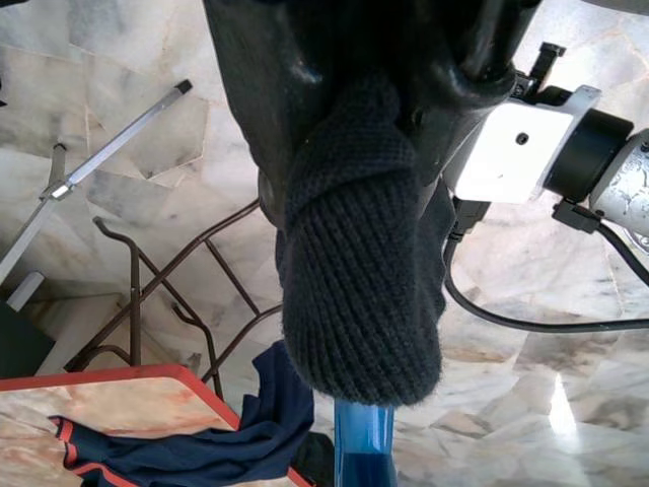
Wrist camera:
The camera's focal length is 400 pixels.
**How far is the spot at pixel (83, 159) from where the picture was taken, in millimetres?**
Roughly 1057 millimetres from the viewpoint.

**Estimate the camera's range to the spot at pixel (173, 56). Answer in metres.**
Its depth is about 0.869 metres.

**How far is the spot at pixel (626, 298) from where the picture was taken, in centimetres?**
About 120.6 centimetres from the camera.

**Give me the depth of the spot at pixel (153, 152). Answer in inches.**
I'd say 40.6 inches.

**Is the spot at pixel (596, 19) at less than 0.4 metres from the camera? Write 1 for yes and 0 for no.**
0

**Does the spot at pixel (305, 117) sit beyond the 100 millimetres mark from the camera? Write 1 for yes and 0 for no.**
0

